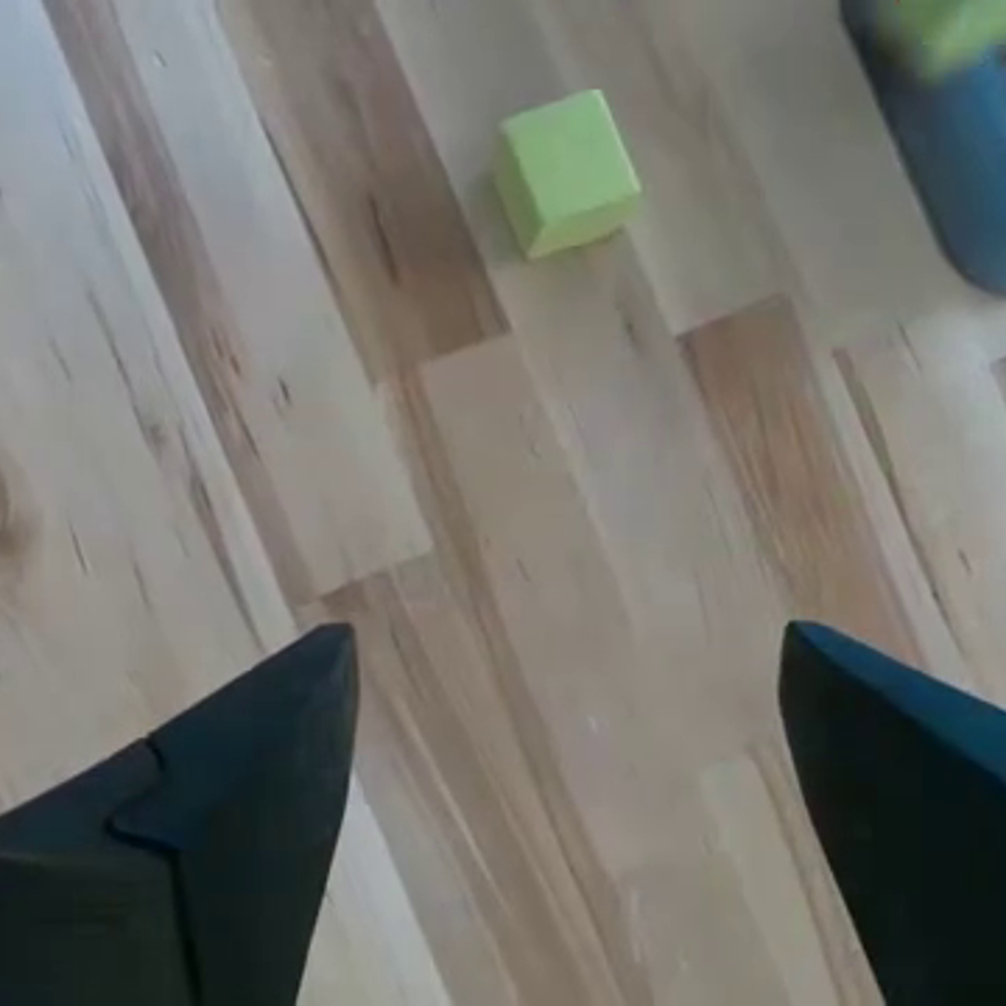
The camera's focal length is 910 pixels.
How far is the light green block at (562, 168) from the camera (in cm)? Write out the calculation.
True span ≈ 3.8 cm
Endpoints: (541, 107), (588, 241)
Span in the image = √((588 - 541)² + (241 - 107)²) = 142 px
Distance = focal length · true span / span in the image = 910 · 3.8 / 142 = 24.4 cm
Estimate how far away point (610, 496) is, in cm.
26.3
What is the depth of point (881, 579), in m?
0.271
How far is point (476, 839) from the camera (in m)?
0.251
